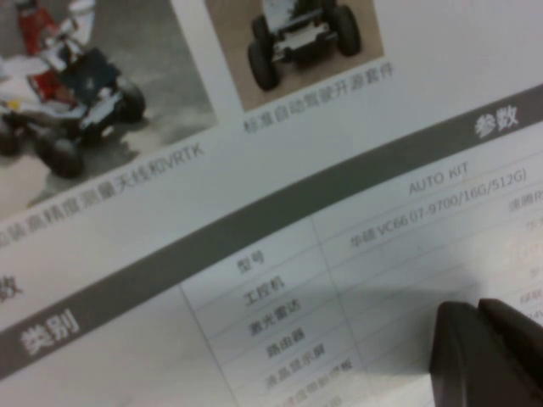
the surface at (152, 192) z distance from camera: 90 millimetres
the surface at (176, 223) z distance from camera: 92 millimetres
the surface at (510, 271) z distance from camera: 115 millimetres
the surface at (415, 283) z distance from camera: 109 millimetres
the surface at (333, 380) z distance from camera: 111 millimetres
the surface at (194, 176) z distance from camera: 91 millimetres
